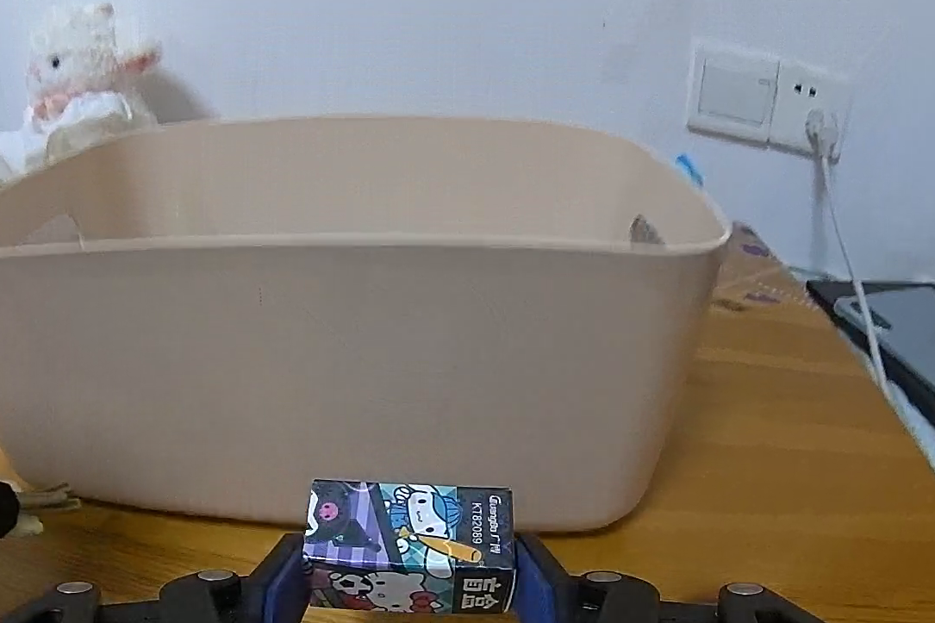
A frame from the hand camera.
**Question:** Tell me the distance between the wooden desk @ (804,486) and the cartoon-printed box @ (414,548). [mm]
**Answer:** 216

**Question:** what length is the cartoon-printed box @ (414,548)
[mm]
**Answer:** 43

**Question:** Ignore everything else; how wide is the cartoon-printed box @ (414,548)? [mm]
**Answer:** 28

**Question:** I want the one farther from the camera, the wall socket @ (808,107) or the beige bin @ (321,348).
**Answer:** wall socket

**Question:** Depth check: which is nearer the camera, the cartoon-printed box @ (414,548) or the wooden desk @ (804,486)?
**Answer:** cartoon-printed box

